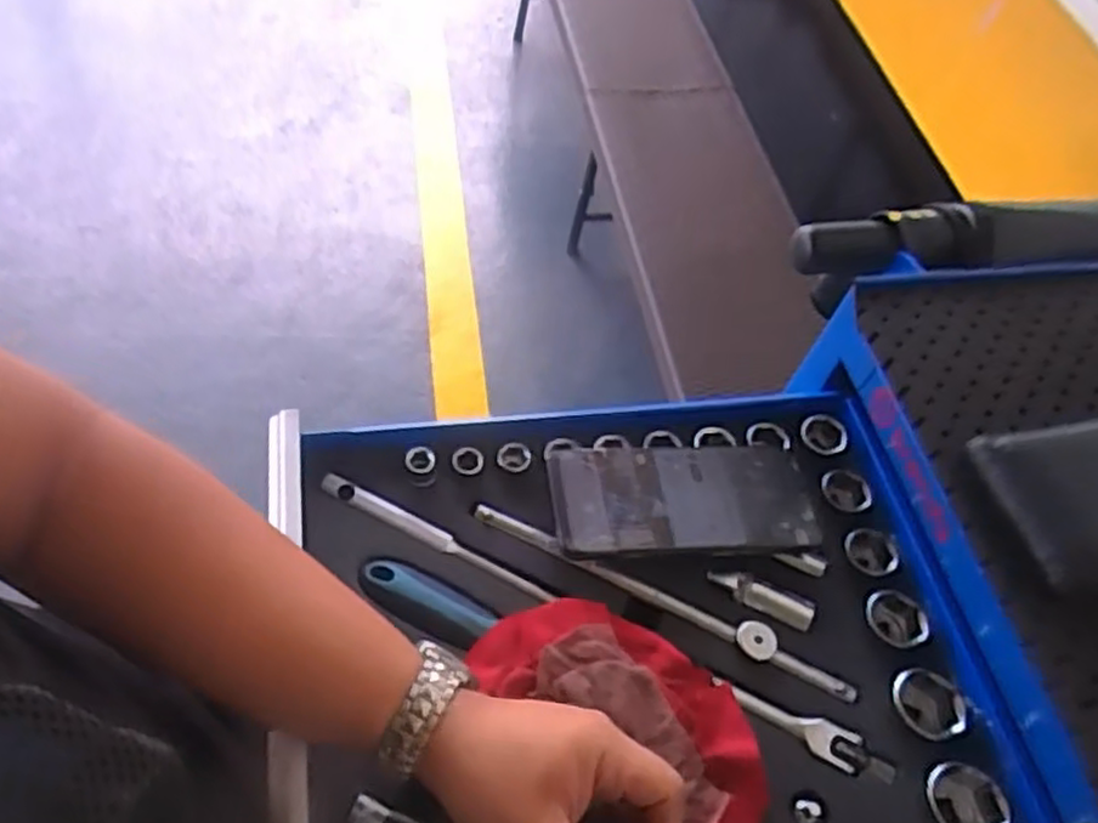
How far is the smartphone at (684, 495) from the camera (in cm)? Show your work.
Edge pixels: (551, 502), (815, 497)
Actual span parallel to the image plane ~ 16.7 cm
Span in pixels = sqrt((815 - 551)**2 + (502 - 497)**2) = 264 px
Focal length ~ 820 px
Depth = focal length * actual span / span in pixels = 820 * 16.7 / 264 = 51.9 cm
